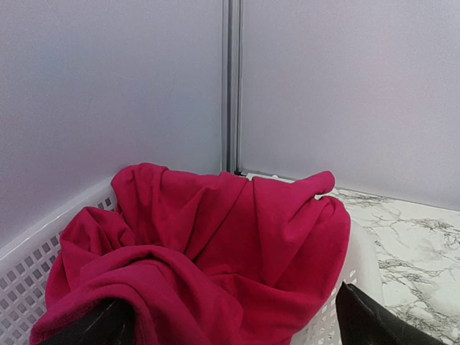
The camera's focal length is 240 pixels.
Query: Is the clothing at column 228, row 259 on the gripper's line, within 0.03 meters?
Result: No.
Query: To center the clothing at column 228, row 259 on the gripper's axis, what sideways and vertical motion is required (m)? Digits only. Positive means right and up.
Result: (-0.006, -0.075)
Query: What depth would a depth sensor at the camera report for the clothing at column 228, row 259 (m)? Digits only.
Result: 0.220
